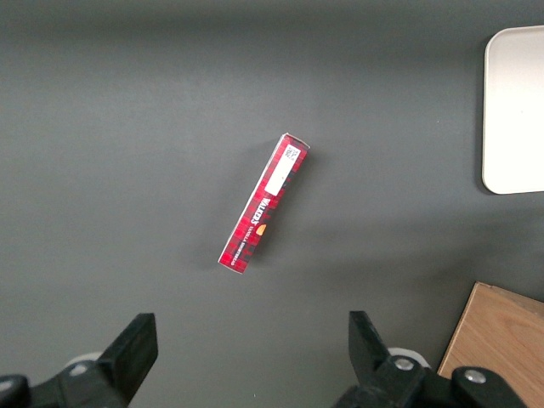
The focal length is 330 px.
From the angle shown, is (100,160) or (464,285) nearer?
(100,160)

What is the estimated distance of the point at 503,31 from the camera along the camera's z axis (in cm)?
51.4

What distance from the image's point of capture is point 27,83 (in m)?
0.518

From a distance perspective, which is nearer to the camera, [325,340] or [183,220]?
[183,220]

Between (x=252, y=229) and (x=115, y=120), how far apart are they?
284 mm

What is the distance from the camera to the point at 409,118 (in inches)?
21.05

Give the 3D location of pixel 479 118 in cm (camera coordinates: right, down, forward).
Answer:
(33.8, -14.8, 53.9)

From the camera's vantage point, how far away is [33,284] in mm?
567

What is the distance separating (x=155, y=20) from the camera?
50.7cm

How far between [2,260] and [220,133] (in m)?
0.378

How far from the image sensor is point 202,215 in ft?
1.818

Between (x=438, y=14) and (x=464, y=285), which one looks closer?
(x=438, y=14)

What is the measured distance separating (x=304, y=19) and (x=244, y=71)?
122 millimetres

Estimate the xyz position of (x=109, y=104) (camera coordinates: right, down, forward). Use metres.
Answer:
(-0.265, -0.167, 0.525)

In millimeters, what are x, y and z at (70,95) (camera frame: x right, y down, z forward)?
(-326, -180, 522)

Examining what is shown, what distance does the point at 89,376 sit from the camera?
9.5 cm

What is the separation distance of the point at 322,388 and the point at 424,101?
53.6cm

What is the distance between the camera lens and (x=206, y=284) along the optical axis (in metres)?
0.572

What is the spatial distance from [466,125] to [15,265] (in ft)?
2.607

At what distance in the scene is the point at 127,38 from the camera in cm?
51.1

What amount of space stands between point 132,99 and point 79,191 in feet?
0.577
